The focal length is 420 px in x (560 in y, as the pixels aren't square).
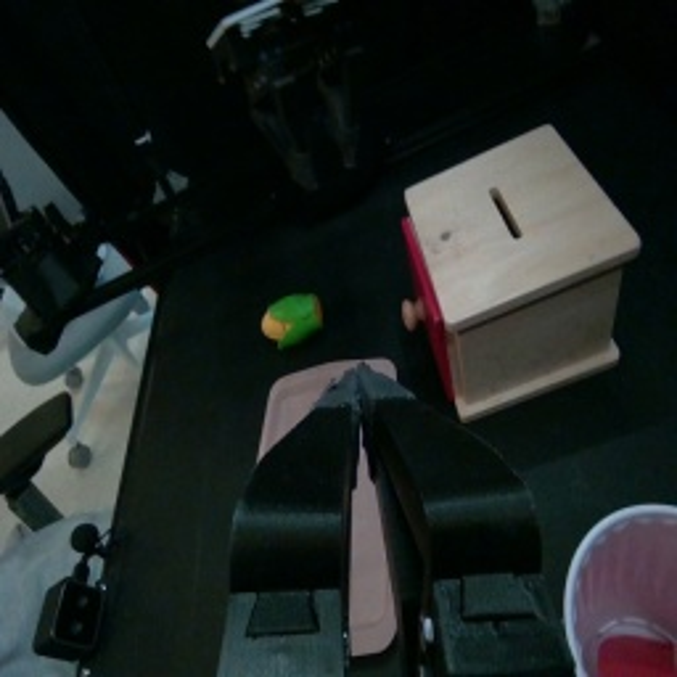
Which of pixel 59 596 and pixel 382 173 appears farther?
pixel 382 173

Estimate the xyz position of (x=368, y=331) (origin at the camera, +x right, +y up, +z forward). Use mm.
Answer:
(34, 4, 495)

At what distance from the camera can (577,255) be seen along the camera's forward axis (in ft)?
1.049

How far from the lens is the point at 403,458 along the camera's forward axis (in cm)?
8.7

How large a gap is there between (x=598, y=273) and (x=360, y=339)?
249 millimetres

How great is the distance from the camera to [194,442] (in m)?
0.492

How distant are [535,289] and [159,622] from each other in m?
0.400

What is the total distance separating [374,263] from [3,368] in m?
2.236

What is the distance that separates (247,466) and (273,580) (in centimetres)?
39.6

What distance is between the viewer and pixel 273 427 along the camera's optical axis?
461mm

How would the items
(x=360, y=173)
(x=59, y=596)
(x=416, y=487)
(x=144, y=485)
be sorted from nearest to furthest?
1. (x=416, y=487)
2. (x=59, y=596)
3. (x=144, y=485)
4. (x=360, y=173)

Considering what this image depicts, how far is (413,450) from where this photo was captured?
0.090 meters

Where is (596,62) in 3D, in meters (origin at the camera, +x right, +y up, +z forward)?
(0.401, 0.322, 0.643)

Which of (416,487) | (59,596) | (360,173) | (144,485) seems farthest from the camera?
(360,173)

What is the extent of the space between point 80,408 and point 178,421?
4.745 ft

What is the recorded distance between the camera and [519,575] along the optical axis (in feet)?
0.233

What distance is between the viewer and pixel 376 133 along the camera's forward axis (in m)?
0.685

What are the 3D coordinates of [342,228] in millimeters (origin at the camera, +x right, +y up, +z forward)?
(3, 121, 626)

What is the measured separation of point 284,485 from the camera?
3.17 inches

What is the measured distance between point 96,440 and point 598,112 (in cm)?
173.2

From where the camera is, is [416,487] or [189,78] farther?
[189,78]

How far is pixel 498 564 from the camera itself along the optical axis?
2.79 inches

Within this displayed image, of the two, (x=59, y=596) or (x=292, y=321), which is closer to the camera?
(x=59, y=596)
